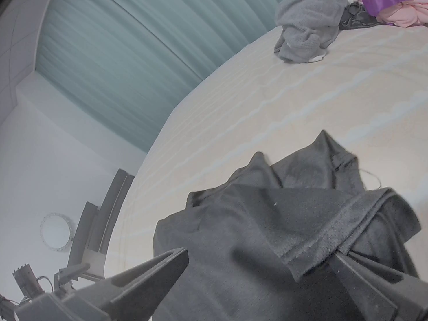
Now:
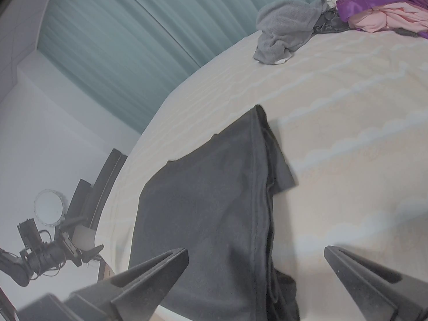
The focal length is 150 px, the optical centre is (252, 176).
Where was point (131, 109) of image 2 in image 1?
[136, 127]
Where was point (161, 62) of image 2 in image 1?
[162, 77]
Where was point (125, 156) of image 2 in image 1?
[132, 176]
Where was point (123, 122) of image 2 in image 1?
[128, 141]
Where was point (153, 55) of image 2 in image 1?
[154, 71]
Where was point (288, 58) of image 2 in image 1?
[324, 55]
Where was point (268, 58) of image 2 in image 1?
[301, 55]
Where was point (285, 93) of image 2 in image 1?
[347, 95]
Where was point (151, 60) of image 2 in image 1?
[153, 76]
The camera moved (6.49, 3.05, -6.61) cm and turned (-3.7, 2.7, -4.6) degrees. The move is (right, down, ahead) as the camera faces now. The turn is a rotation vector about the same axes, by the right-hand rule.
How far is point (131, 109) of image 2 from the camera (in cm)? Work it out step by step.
In image 1: (136, 127)
Lens distortion: too large to triangulate
Estimated depth: about 168.6 cm
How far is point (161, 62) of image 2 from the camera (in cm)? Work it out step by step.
In image 1: (162, 77)
Lens distortion: too large to triangulate
Estimated depth: about 121.5 cm
